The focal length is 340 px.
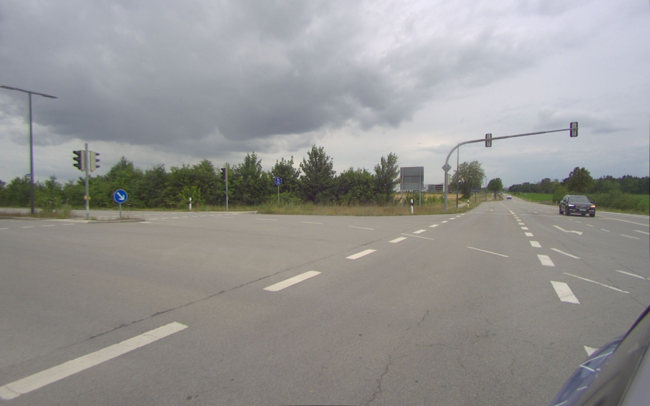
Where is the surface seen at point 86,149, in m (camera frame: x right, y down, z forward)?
(-11.45, -2.34, 16.43)

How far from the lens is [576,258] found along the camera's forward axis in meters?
7.93

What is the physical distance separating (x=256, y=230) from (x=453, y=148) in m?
21.2

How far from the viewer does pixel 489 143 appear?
88.2 feet

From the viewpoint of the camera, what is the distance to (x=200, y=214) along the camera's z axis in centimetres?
2151

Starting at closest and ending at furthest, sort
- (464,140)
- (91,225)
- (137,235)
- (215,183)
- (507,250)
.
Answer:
(507,250) → (137,235) → (91,225) → (464,140) → (215,183)

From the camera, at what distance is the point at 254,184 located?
32.0m

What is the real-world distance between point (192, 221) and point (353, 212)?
10916 millimetres

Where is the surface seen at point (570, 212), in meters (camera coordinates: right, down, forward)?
(21.20, 1.07, 28.55)

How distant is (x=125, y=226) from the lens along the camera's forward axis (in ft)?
43.0

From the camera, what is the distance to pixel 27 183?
40.1 metres

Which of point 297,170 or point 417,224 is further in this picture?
point 297,170

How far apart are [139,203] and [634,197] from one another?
204 feet

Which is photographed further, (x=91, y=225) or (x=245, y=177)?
(x=245, y=177)

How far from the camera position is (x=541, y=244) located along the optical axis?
1005 centimetres

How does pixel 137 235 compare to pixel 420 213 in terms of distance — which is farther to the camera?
pixel 420 213

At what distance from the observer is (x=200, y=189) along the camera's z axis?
97.7 feet

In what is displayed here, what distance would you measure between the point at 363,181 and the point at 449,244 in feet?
87.8

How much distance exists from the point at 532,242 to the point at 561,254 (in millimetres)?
2202

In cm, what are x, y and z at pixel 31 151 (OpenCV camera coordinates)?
(-1611, -254, 1870)

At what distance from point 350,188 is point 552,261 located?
102 ft

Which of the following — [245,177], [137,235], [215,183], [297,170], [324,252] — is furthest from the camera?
[297,170]

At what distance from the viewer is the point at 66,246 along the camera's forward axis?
27.1 feet
